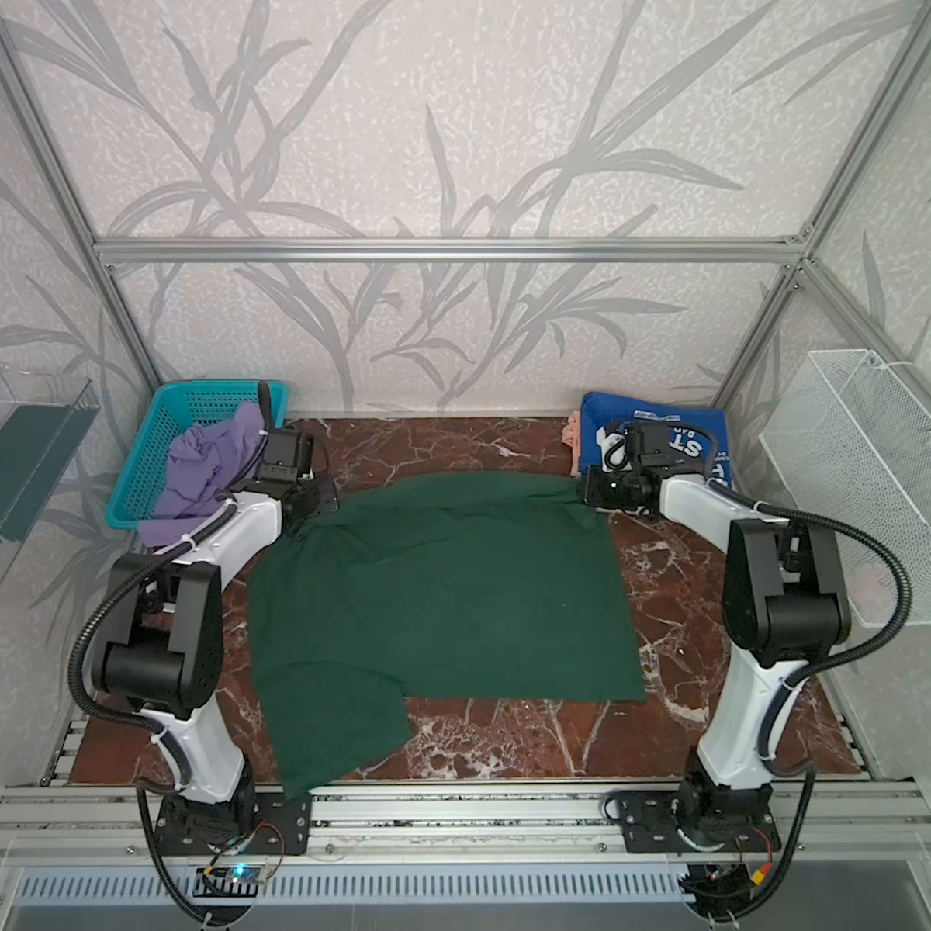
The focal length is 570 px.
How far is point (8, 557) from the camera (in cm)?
63.9
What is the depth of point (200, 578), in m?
0.50
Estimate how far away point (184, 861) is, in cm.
72.9
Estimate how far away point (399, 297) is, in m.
1.07
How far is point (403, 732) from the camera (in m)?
0.82
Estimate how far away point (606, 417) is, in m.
1.09
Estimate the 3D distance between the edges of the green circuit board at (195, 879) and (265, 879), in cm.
8.8
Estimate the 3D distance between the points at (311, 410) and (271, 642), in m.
0.54
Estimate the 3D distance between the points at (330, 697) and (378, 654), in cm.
10.0
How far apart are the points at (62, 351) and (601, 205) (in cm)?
90.9
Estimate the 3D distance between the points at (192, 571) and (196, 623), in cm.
4.5
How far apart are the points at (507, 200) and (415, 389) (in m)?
0.43
